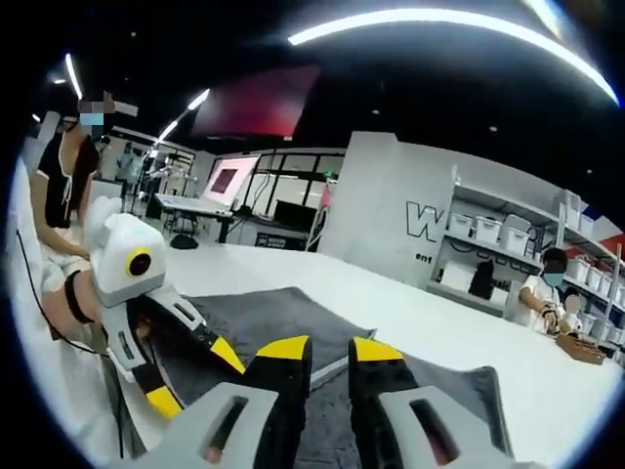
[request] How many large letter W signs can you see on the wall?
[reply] There is one large letter W on the wall.
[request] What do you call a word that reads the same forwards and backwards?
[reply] It is called a palindrome.
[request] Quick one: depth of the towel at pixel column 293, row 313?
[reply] 0.35 meters.
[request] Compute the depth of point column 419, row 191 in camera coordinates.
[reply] About 2.58 meters.
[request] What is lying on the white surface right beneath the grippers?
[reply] Dark grey cloth
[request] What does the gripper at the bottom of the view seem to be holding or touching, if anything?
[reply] Nothing clearly visible
